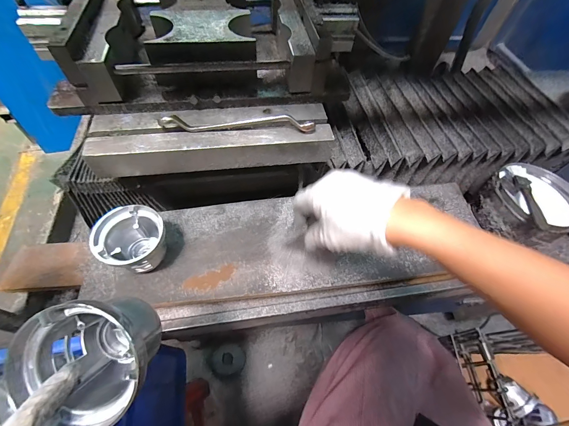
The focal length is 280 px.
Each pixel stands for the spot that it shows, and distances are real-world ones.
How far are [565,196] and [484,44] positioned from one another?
834 mm

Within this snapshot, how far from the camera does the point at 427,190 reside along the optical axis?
0.560 metres

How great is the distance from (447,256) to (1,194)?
1.802m

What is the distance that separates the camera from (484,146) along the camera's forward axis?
1.700ft

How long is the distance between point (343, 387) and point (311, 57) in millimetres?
518

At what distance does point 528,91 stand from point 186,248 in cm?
79.9

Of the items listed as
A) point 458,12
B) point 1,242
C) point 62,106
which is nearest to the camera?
point 62,106

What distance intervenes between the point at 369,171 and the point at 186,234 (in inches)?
14.13

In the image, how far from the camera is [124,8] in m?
0.429

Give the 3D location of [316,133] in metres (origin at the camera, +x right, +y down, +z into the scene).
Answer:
(0.046, -0.116, 0.400)

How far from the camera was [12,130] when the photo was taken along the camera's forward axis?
1.359m

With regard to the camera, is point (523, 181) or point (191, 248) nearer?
point (191, 248)

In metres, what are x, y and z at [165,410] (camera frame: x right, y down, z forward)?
(-0.208, 0.345, 0.480)

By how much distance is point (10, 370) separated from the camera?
0.199 metres

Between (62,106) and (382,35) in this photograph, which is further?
(382,35)

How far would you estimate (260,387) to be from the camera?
3.027ft

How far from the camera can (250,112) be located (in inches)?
16.40

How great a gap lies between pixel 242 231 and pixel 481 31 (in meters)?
1.201

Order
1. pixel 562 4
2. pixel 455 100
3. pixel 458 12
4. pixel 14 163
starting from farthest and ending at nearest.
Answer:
pixel 14 163 > pixel 562 4 > pixel 458 12 > pixel 455 100

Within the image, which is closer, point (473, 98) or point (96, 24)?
point (96, 24)

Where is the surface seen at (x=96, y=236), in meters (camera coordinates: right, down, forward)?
(-0.262, 0.033, 0.383)

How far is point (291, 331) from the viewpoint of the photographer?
101.5cm

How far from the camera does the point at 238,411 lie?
865 millimetres
